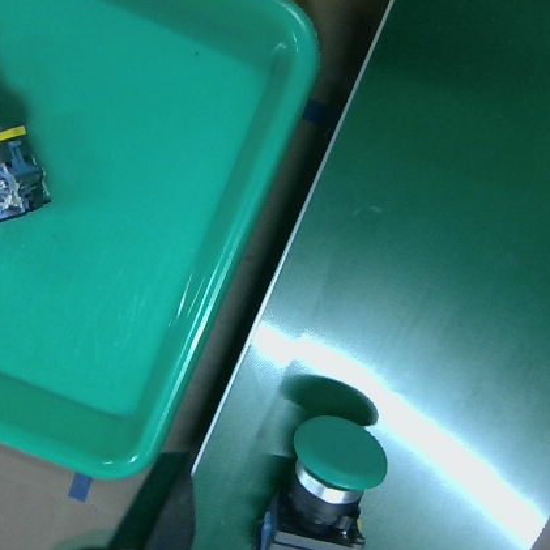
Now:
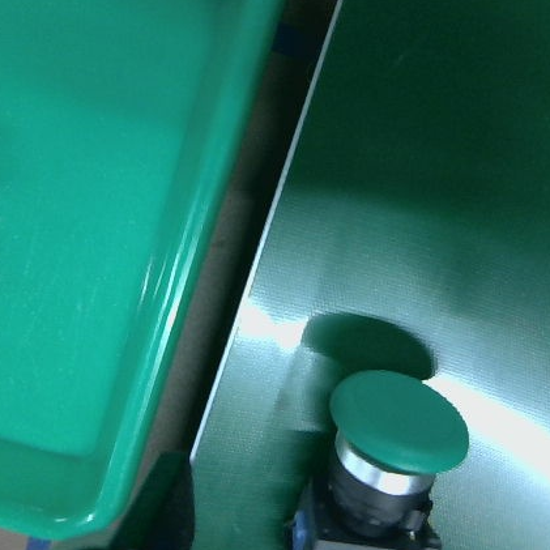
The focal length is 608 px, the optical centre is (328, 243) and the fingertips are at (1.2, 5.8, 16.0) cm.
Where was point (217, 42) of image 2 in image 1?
[261, 113]
